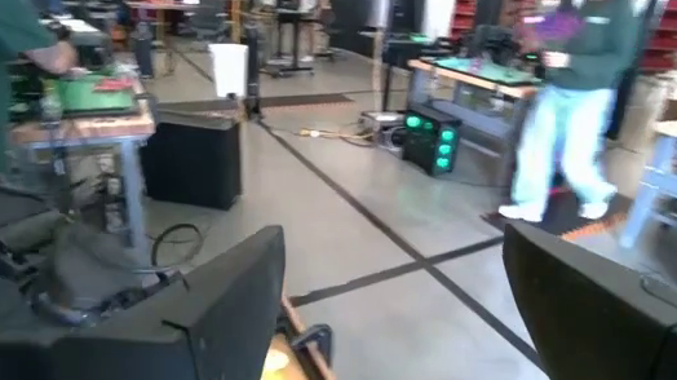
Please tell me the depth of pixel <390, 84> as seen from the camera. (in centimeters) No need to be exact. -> Around 434 centimeters.
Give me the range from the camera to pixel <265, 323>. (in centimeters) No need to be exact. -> Maybe 9 centimeters.
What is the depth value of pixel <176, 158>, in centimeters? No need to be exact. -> Close to 267 centimeters.
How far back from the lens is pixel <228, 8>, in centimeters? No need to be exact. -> Approximately 513 centimeters.
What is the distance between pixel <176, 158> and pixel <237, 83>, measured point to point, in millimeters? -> Looks like 2114 millimeters.
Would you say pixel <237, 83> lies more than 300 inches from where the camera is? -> No
